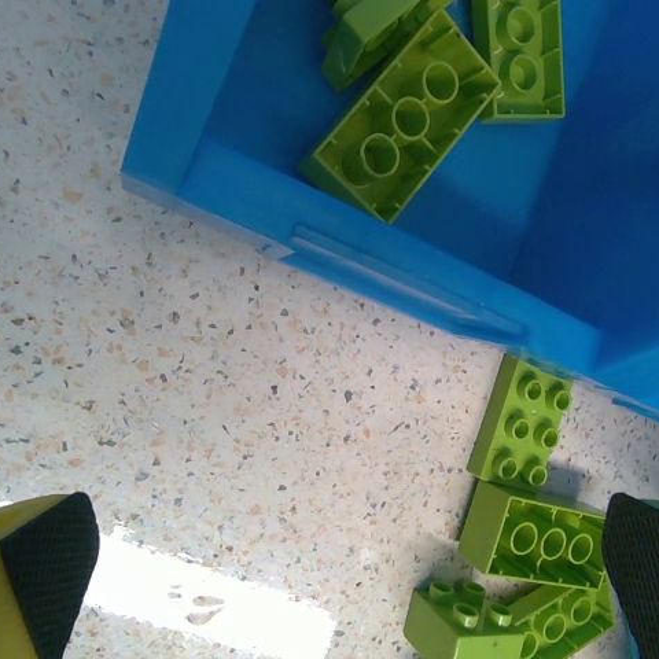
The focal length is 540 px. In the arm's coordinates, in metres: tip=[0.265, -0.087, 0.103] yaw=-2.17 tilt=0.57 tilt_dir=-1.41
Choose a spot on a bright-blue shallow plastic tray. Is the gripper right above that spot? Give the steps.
Bright-blue shallow plastic tray: at (317, 249)
Spot straight below the gripper: (234, 406)
Gap right in the image ~ 0.009 m
Gap up in the image ~ 0.050 m
Image right, in the arm's axes = (cos(yaw), sin(yaw)) = (cos(-2.17), sin(-2.17)) = (-0.564, -0.826)
Image up, in the arm's axes = (-sin(yaw), cos(yaw)) = (0.826, -0.564)
Move = gap right * image right + gap up * image up = 0.009 * (-0.564, -0.826) + 0.050 * (0.826, -0.564) = (0.036, -0.036) m
Target = tip + move = (0.265, -0.087) + (0.036, -0.036) = (0.301, -0.123) m
Length of the move = sqrt(0.036**2 + (-0.036)**2) = 0.051 m
Lined up (within 0.02 m)? 0.051 >= 0.02, so no
